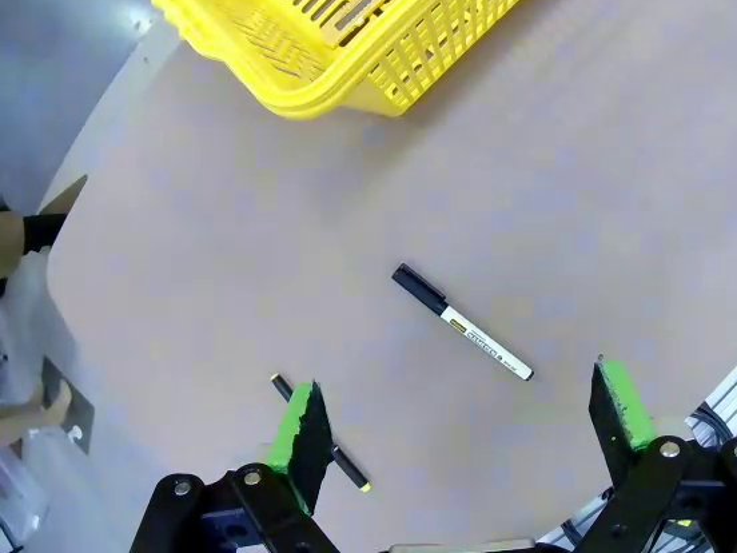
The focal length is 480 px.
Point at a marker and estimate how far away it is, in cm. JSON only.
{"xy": [405, 275], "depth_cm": 38.8}
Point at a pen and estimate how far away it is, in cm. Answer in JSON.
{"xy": [351, 473], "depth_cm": 40.5}
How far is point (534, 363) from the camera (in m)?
0.382
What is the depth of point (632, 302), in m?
0.367
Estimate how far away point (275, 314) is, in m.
0.418
